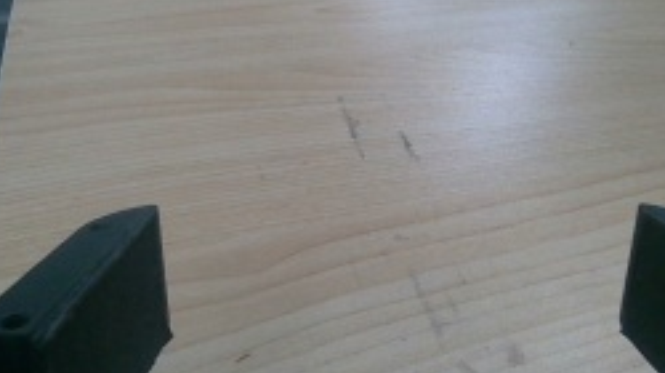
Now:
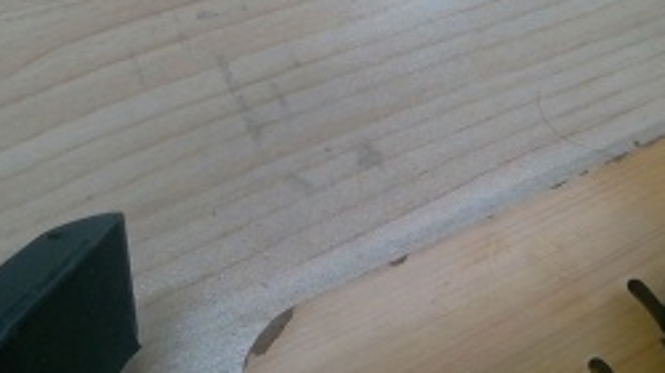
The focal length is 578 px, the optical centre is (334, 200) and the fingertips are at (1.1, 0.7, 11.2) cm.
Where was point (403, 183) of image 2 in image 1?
out of view
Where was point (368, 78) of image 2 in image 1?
[513, 298]
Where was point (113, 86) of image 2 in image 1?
[339, 283]
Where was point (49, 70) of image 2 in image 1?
[297, 266]
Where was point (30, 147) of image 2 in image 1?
[287, 320]
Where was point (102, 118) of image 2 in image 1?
[333, 305]
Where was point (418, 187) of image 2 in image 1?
out of view
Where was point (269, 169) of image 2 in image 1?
[448, 356]
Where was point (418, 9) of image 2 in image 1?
[549, 249]
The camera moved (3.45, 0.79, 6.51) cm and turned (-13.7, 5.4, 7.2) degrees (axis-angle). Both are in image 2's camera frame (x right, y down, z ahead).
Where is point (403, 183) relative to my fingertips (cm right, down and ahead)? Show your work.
Match in image 1: out of view, so can't triangulate
Estimated depth: about 12.2 cm
Right of the camera = (x - centre x) * depth / focal length = (403 - 334) * 12.2 / 578 = 1.5 cm
Down from the camera = (y - centre y) * depth / focal length = (183 - 200) * 12.2 / 578 = -0.4 cm
From the fingertips = (right, down, depth) - fingertips = (1.5, -0.4, 12.2) - (1.1, 0.7, 11.2) = (0.4, -1.1, 1.0) cm
If I closed now, would that point be between the fingertips? maybe
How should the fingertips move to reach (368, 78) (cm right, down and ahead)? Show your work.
Match in image 1: (513, 298)
Lens distortion: small
Without the rotation = (513, 298) rotated by (13.7, -5.4, -7.2) degrees = (456, 139)
Disparity in x = 456 - 368 = 88 px
Pixels from centre = 456 - 334 = 122 px
Depth = (focal length * move right - pixels from centre * move ahead) / disparity = (578 * 3.45 - 122 * 6.51) / 88 = (1994.1 - 794.22) / 88 = 1199.88 / 88 = 13.6 cm
Right of the camera = (x - centre x) * depth / focal length = (368 - 334) * 13.6 / 578 = 0.8 cm
Down from the camera = (y - centre y) * depth / focal length = (78 - 200) * 13.6 / 578 = -2.9 cm
From the fingertips = (right, down, depth) - fingertips = (0.8, -2.9, 13.6) - (1.1, 0.7, 11.2) = (-0.3, -3.6, 2.4) cm
If I closed now, would that point be between the fingertips? no
